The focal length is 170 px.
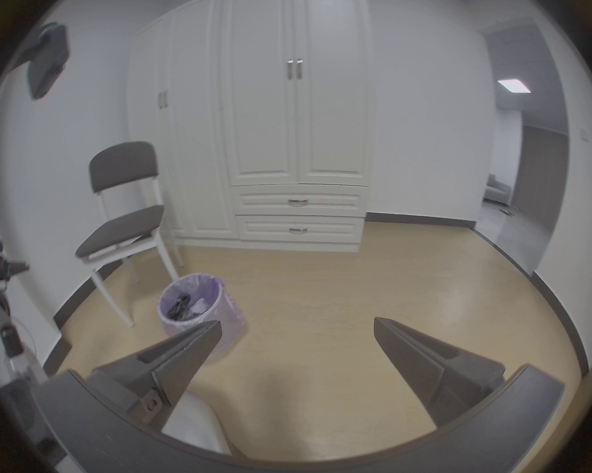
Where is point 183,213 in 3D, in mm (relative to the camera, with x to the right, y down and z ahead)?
(-798, -169, 1037)

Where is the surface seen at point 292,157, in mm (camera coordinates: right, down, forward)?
(-17, -414, 829)

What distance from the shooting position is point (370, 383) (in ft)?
1.333

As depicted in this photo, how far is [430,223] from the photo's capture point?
4.849ft

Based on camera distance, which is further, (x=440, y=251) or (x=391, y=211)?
(x=391, y=211)

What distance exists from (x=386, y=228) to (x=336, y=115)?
1.072 meters

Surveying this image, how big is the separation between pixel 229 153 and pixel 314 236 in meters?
0.698

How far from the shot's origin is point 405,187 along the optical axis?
1.336m

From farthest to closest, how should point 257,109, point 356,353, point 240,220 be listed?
point 240,220 → point 257,109 → point 356,353

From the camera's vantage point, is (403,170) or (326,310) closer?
(326,310)

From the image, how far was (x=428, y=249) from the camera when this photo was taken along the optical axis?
3.578 ft

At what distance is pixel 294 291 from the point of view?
80.3 centimetres

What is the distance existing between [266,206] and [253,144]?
0.354 meters

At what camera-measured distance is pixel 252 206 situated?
0.976 metres

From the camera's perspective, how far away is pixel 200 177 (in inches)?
35.71

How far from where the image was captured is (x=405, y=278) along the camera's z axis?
2.757 feet

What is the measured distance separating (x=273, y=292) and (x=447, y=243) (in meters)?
1.517

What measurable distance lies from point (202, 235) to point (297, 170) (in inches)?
31.83

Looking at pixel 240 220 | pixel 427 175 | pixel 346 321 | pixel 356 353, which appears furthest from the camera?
pixel 427 175

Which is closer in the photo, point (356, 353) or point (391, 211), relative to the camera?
point (356, 353)

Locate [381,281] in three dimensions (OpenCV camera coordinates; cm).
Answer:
(46.7, 24.4, 83.5)

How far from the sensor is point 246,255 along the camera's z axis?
1.083 metres

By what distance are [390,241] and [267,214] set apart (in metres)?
0.946
